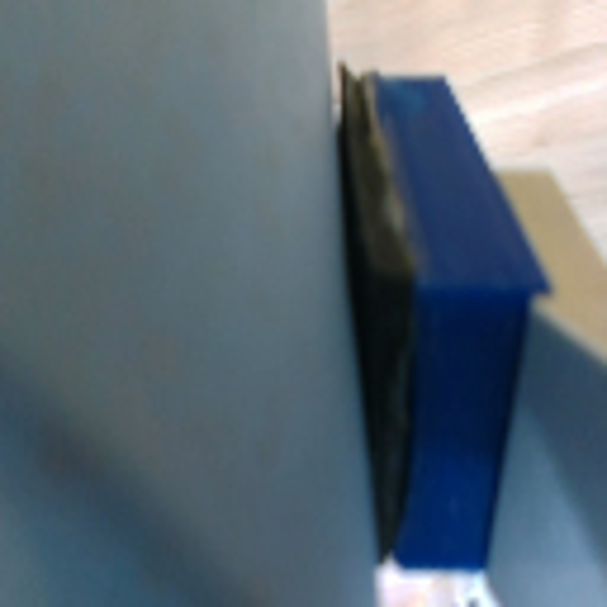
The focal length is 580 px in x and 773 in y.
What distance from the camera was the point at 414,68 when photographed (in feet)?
0.896

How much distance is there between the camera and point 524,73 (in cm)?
27.7

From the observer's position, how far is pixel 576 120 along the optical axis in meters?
0.290

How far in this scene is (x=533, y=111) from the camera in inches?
11.29

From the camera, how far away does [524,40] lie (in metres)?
0.270

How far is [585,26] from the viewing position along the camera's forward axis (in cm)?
26.8

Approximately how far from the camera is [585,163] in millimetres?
302

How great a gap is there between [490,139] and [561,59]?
0.041 metres

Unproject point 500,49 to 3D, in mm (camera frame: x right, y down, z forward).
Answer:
(90, -87, 271)

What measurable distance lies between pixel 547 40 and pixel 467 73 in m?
0.037

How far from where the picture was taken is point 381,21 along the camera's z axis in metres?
0.262

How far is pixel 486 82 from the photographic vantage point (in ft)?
0.913

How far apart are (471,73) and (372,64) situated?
0.047 m

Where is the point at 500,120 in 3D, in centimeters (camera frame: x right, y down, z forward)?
(9.6, -6.6, 28.8)

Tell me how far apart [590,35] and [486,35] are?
0.159ft

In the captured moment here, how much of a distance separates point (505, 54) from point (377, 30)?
61 millimetres

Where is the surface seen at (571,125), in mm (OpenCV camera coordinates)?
(132, -65, 291)

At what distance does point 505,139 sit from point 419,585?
0.299 metres
